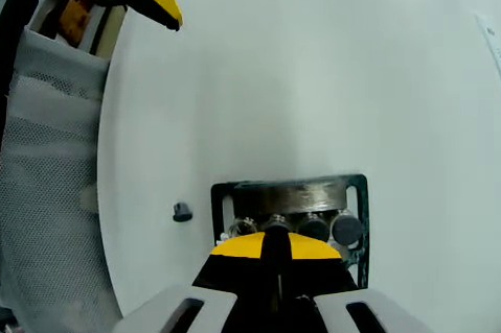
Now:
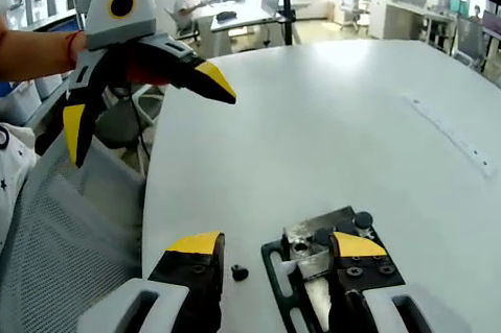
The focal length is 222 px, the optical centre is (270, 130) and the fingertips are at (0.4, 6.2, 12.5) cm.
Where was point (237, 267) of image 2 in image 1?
[180, 207]
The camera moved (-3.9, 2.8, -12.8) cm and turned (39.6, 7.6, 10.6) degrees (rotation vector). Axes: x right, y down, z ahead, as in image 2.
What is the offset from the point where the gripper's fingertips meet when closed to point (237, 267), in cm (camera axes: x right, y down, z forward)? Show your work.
Same point in image 1: (180, 207)
Lens distortion: large, but it mostly cancels out here
With the camera's turn undone = (180, 207) rotated by (-39.6, -7.6, -10.6) degrees = (91, 578)
Disparity in y = 578 - 267 = 311 px
Pixels from centre = 578 - 130 = 448 px
Depth = (focal length × move down - pixels from centre × move ahead) / disparity = (222 × 2.8 - 448 × (-12.8)) / 311 = (621.6 - (-5734.4)) / 311 = 6356 / 311 = 20.4 cm
Right of the camera ≈ -3.6 cm
Down from the camera ≈ 14.7 cm
Offset = (right, down, depth) - fingertips = (-3.6, 14.7, 20.4) - (0.4, 6.2, 12.5) = (-4.0, 8.5, 7.9) cm
Would closing now pinch that exact spot? no
